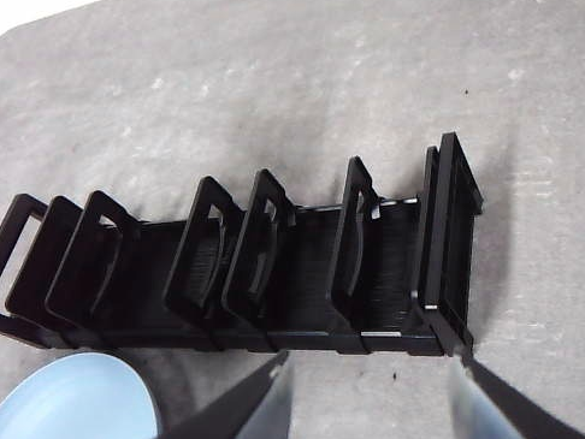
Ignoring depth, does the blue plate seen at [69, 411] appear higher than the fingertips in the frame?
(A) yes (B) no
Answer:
B
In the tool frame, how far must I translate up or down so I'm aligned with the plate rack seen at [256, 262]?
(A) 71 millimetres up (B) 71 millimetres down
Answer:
B
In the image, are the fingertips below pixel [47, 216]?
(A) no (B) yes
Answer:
B
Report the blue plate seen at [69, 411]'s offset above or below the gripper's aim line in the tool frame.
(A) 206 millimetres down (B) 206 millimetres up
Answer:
A
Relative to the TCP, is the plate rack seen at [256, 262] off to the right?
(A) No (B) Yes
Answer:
A
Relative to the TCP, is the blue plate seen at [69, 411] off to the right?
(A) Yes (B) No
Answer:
B
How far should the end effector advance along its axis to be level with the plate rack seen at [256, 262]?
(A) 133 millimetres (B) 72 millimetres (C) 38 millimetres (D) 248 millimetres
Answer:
D
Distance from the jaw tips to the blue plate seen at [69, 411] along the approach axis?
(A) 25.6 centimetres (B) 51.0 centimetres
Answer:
A
